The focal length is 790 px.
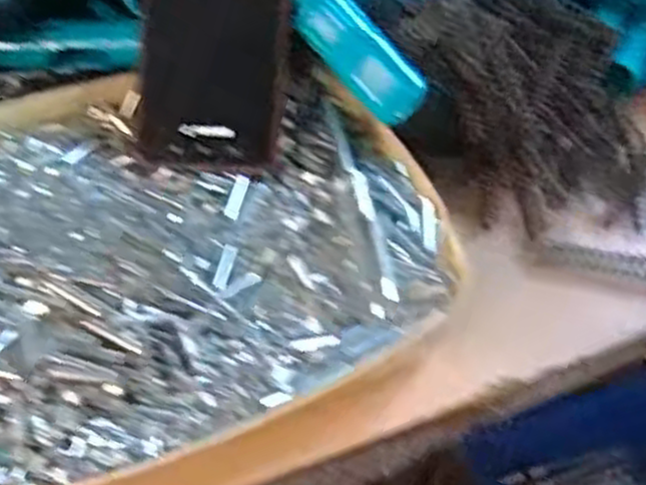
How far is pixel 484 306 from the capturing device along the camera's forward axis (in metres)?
0.415

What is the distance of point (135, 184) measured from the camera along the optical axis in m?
0.420

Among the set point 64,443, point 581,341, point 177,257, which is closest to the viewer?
point 64,443

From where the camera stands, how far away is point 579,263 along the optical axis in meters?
0.450

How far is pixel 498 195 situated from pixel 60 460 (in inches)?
11.37

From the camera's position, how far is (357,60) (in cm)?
41.8

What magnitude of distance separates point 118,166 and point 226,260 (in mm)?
91

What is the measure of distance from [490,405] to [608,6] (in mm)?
322

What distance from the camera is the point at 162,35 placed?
1.431ft

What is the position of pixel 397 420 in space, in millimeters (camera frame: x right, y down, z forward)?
(36, 86, 376)

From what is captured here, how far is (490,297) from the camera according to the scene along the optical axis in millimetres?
420

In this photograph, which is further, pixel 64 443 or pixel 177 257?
pixel 177 257

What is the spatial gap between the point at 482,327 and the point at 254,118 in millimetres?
162

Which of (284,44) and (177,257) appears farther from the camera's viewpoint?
(284,44)

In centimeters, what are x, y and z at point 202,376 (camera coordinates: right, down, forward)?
(-5.2, 5.8, 34.0)

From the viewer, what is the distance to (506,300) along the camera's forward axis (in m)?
0.420

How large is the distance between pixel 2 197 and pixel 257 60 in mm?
148

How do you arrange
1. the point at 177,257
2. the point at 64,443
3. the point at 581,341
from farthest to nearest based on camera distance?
the point at 581,341 > the point at 177,257 > the point at 64,443

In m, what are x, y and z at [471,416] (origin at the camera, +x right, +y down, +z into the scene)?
(0.074, 0.087, 0.391)

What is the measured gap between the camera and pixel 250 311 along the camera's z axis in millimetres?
375

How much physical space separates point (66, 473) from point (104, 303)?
2.89 inches

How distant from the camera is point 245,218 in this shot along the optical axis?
15.81 inches
